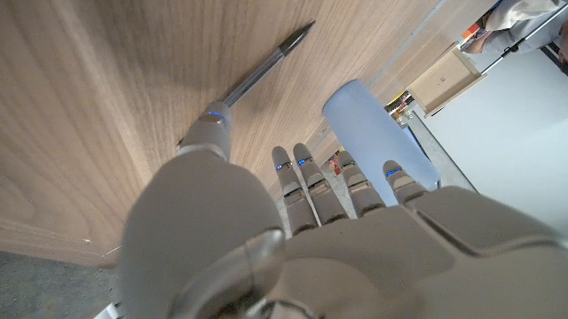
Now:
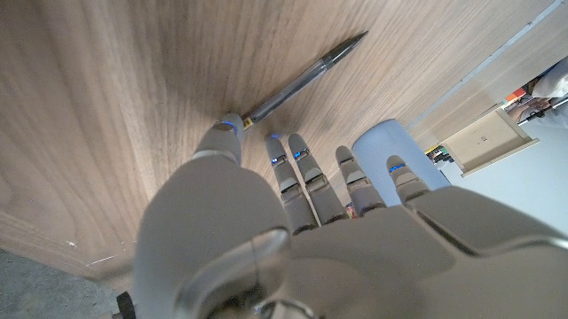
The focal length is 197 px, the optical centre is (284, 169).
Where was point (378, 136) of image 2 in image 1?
[343, 97]
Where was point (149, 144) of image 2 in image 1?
[142, 147]
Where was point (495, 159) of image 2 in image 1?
[452, 98]
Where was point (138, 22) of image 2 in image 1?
[120, 57]
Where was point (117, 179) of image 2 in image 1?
[119, 180]
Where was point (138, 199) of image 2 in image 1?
[138, 193]
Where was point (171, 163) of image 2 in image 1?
[163, 157]
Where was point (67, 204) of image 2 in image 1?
[79, 208]
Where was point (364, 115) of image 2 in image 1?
[327, 82]
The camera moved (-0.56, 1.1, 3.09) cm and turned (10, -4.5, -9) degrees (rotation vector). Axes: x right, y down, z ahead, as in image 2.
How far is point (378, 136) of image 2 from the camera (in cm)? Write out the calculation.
Same point in image 1: (343, 97)
Lens distortion: small, but non-square pixels can throw off triangulation
Depth by eye ≈ 25.5 cm
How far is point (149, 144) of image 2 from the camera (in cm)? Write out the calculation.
Same point in image 1: (142, 147)
Lens distortion: small
Corrected for the turn = (142, 147) rotated by (-10, 4.5, 9) degrees = (168, 162)
Disparity in x = 168 − 149 = 19 px
Pixels from centre = 168 − 284 = -116 px
Depth = (focal length × move right − pixels from centre × move ahead) / disparity = (197 × (-0.56) − (-116) × 3.09) / 19 = (-110.32 − (-358.44)) / 19 = 248.12 / 19 = 13.1 cm
